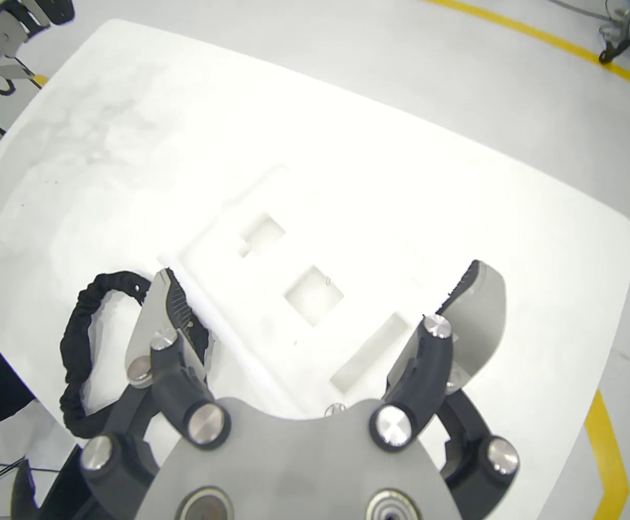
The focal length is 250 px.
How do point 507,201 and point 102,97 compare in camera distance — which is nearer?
point 507,201

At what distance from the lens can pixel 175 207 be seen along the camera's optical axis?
33.7 cm

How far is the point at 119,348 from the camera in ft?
0.980

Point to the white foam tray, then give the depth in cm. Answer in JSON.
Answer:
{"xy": [231, 280], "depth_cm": 27.2}

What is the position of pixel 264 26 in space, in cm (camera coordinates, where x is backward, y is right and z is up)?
(-46.1, -10.3, 46.5)

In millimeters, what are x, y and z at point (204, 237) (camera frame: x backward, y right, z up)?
(-281, -130, 24)

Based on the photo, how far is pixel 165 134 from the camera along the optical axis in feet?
1.205

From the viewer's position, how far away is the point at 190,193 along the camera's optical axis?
341 mm

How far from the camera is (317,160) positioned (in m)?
0.338

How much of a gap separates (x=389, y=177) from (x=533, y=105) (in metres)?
0.274

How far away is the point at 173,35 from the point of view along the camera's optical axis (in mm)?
422

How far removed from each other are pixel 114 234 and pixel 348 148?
1.150 feet

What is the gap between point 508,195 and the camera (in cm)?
30.7

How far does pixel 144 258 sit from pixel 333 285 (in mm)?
258

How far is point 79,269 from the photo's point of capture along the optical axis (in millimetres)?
325

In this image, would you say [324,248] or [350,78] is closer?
[324,248]

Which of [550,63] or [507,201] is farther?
[550,63]

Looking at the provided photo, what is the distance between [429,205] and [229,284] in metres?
0.261
